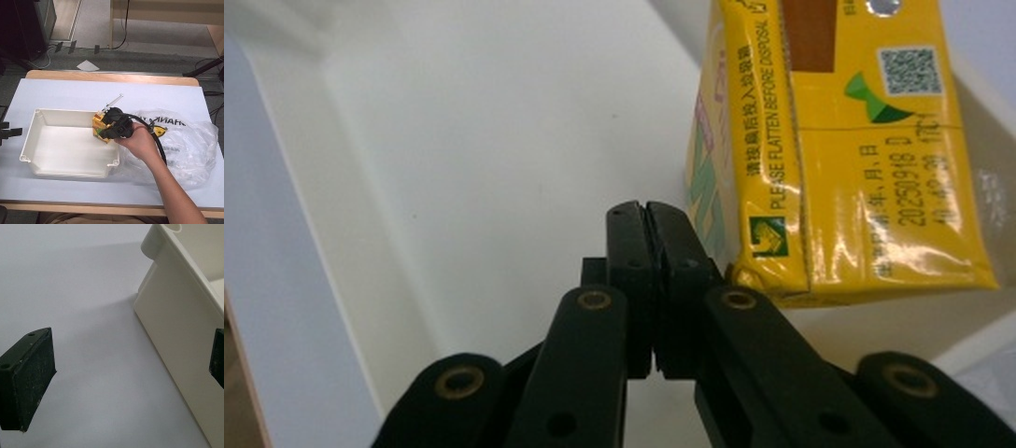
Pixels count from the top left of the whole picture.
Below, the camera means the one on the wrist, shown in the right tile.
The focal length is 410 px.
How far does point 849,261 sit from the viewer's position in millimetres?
89

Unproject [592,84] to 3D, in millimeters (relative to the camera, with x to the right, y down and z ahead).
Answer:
(-13, -68, 199)

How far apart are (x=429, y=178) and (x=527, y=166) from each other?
50 millimetres

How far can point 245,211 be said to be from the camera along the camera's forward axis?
212 millimetres

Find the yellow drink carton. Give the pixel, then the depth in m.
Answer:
(838, 159), 0.093 m

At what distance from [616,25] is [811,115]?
0.140 meters

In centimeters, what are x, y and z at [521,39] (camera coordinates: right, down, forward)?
(-5.1, -9.5, 21.0)

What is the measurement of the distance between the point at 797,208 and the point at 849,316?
78 millimetres

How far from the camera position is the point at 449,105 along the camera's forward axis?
20.8cm

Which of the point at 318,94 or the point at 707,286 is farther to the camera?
the point at 318,94

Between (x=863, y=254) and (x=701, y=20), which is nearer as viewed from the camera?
(x=863, y=254)

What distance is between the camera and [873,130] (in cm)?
9.2

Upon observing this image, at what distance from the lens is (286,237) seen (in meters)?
0.205

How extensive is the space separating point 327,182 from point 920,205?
0.226m

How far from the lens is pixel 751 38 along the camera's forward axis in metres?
0.091

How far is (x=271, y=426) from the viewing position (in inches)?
7.24

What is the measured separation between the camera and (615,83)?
197 millimetres

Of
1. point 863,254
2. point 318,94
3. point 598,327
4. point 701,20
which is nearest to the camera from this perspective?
point 598,327
